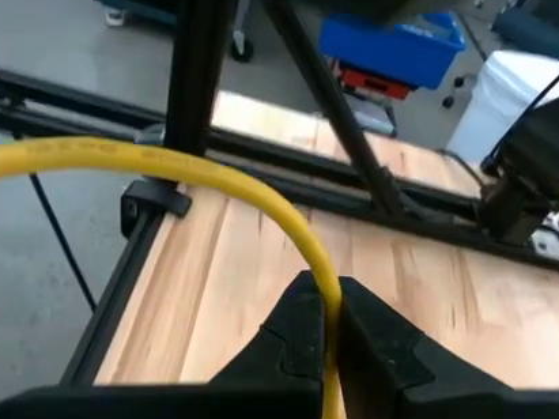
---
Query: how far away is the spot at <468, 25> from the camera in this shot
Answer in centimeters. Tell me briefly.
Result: About 324.9 cm from the camera.
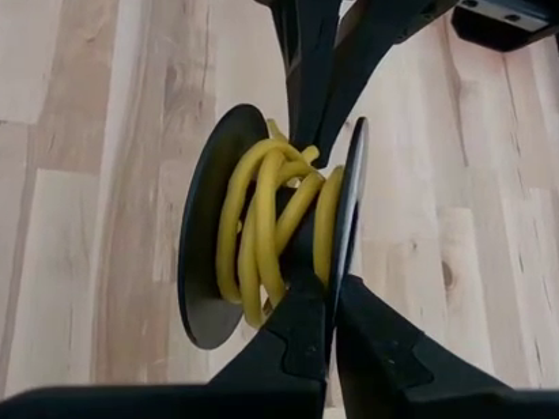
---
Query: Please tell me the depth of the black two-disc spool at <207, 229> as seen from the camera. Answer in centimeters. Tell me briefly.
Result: It's 12.6 cm away.
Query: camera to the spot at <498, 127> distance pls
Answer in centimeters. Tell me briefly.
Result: Approximately 49.7 cm.
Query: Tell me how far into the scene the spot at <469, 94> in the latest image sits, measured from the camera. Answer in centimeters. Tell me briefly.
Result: The depth is 49.7 cm.
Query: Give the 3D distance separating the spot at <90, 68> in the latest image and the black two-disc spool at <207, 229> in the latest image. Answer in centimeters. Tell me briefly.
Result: It's about 30.1 cm.
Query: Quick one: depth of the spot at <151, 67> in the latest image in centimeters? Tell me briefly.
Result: I'd say 38.3 cm.
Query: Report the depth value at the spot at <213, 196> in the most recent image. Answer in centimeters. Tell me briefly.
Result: Depth: 12.6 cm.
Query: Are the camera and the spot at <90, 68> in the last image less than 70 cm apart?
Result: yes
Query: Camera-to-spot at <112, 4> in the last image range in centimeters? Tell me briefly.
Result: Around 38.8 cm.
